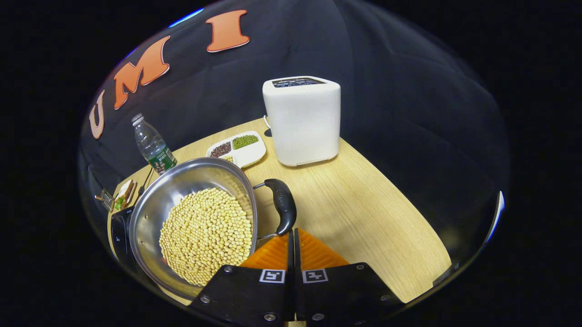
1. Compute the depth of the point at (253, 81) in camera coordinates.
about 45.2 cm
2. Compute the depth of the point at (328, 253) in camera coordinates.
about 9.0 cm
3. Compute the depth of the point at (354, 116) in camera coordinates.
about 61.7 cm
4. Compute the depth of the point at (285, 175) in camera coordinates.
about 26.3 cm
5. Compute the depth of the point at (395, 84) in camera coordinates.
about 36.8 cm
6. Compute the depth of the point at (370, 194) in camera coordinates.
about 20.4 cm
